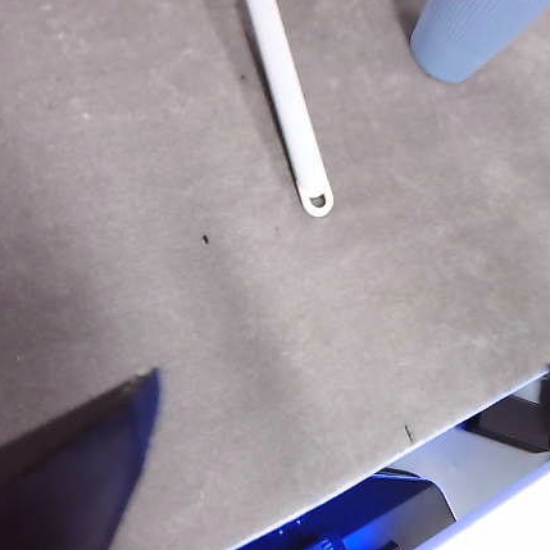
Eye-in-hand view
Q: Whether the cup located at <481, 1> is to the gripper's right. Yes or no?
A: Yes.
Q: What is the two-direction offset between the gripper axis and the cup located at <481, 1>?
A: Right by 3.3 in; up by 4.0 in.
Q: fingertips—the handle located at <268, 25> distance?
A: 12.6 in.
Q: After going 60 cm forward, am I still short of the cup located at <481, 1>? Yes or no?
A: No.
